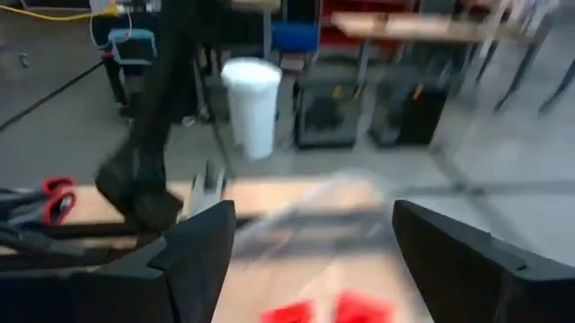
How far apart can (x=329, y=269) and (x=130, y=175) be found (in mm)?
299

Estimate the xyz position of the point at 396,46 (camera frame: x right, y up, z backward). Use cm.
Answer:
(144.2, 157.5, -388.9)

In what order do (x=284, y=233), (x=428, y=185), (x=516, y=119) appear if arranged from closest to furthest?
(x=284, y=233) → (x=428, y=185) → (x=516, y=119)

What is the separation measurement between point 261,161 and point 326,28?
2431 mm

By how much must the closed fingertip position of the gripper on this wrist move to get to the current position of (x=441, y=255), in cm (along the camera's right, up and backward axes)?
(3.0, -0.7, 3.2)

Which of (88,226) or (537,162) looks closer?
(88,226)

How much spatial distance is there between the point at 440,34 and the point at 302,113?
5.232ft

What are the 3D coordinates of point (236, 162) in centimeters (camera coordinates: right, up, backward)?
(-38.4, -0.3, -208.6)

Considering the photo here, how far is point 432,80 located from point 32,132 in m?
3.10

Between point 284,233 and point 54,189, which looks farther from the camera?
point 54,189

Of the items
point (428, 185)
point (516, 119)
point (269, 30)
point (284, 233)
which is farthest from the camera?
point (516, 119)

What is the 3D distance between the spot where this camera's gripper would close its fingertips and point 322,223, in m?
0.35

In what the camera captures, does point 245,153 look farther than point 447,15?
No

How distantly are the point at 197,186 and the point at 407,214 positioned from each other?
19.18 inches

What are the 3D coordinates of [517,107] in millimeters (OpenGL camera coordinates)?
(2419, 587, -3036)

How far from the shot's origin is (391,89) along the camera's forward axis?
81.63 inches

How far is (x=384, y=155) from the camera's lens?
7.268 ft

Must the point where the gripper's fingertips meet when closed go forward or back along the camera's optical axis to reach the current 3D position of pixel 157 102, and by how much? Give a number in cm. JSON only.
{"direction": "forward", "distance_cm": 23.9}

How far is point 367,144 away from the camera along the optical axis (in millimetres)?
2347

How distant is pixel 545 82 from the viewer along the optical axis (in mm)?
3473

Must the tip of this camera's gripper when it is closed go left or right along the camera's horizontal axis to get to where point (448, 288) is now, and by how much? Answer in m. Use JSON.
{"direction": "right", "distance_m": 0.031}

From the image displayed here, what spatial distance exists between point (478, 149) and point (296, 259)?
242.7 centimetres

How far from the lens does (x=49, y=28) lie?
497.1cm

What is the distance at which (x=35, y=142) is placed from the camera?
2.13m

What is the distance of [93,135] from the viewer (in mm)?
2239

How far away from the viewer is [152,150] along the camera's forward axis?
1.199 feet

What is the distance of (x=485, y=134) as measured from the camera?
99.76 inches
